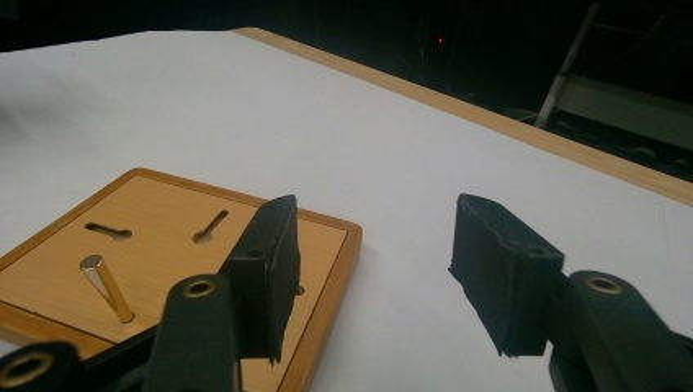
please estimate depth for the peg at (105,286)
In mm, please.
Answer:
145 millimeters
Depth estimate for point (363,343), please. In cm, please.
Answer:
18.5 centimeters
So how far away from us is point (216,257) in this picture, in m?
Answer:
0.193 meters
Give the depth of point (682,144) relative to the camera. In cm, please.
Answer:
135.6 centimeters
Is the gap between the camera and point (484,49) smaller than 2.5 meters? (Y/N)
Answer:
Y
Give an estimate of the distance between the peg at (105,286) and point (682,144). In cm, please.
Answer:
185.8 centimeters
